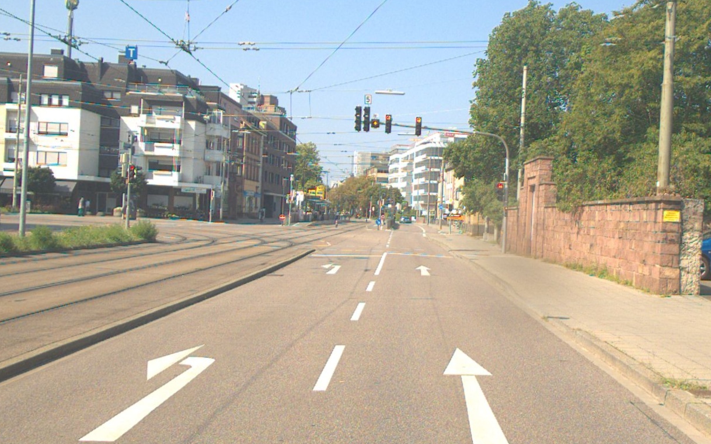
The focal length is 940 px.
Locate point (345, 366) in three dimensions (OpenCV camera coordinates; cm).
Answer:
(-10, 148, 1012)

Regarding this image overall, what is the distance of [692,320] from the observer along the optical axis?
48.2ft

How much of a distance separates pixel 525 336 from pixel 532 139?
4361cm

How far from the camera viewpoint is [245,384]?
9.02 metres

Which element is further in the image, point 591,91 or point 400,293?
point 591,91

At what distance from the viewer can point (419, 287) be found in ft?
71.6

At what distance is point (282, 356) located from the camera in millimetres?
10708

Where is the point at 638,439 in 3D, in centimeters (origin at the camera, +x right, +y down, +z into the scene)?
(208, 152, 681)

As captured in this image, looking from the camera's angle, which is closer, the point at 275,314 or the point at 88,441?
the point at 88,441

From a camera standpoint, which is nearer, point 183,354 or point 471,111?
point 183,354

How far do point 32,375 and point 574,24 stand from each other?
1947 inches

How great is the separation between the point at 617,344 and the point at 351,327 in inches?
165

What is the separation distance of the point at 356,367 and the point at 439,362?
962 millimetres

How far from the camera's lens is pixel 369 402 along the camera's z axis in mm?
8167

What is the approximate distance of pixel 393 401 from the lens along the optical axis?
8202mm

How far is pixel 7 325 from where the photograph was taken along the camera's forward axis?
12.7 meters

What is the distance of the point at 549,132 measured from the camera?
52812 millimetres

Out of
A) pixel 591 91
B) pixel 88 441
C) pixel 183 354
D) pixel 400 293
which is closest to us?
pixel 88 441

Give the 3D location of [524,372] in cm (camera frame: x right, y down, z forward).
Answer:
(176, 149, 969)

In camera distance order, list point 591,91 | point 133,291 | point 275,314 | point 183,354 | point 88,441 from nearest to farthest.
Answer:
point 88,441 < point 183,354 < point 275,314 < point 133,291 < point 591,91

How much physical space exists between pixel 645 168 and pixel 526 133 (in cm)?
2805

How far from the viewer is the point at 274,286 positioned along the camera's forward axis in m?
21.9

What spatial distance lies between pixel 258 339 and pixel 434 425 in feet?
17.9
